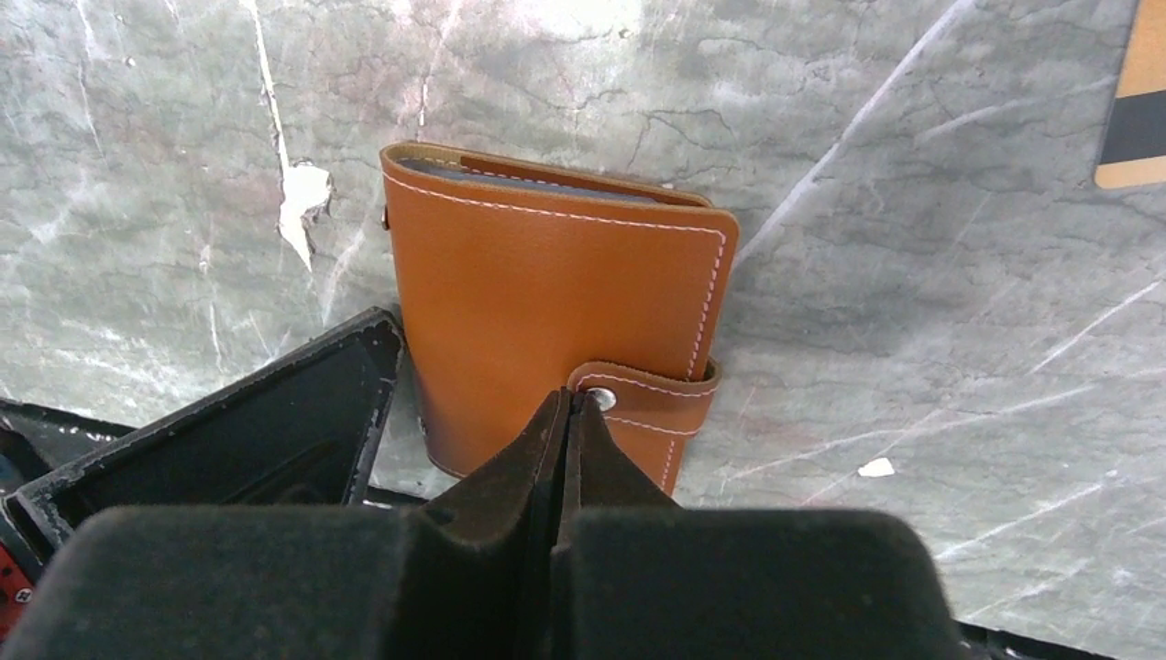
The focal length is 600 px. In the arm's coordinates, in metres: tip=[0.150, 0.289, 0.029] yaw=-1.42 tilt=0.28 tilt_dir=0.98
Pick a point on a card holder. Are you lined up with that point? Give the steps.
Card holder: pixel (560, 264)
Where the gripper would land: (589, 346)
Error right in the picture ≈ -0.003 m
Error up in the picture ≈ 0.037 m
Picture right, in the arm's axes = (cos(yaw), sin(yaw)) = (cos(-1.42), sin(-1.42)) = (0.150, -0.989)
Picture up, in the arm's axes = (-sin(yaw), cos(yaw)) = (0.989, 0.150)
Move = error right · picture right + error up · picture up = -0.003 · (0.150, -0.989) + 0.037 · (0.989, 0.150) = (0.036, 0.009) m
Target = tip + move = (0.150, 0.289) + (0.036, 0.009) = (0.186, 0.298) m
Distance to move = √(0.036² + 0.009²) = 0.037 m
Lined up (within 0.02 m)? 0.037 ≥ 0.02, so no
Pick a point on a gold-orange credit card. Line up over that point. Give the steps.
Gold-orange credit card: pixel (1130, 164)
Where the gripper would land: (589, 346)
Error right in the picture ≈ 0.104 m
Error up in the picture ≈ 0.061 m
Picture right, in the arm's axes = (cos(yaw), sin(yaw)) = (cos(-1.42), sin(-1.42)) = (0.150, -0.989)
Picture up, in the arm's axes = (-sin(yaw), cos(yaw)) = (0.989, 0.150)
Move = error right · picture right + error up · picture up = 0.104 · (0.150, -0.989) + 0.061 · (0.989, 0.150) = (0.076, -0.094) m
Target = tip + move = (0.150, 0.289) + (0.076, -0.094) = (0.226, 0.195) m
Distance to move = √(0.076² + (-0.094)²) = 0.121 m
Lined up before the move (within 0.02 m)? 0.121 ≥ 0.02, so no
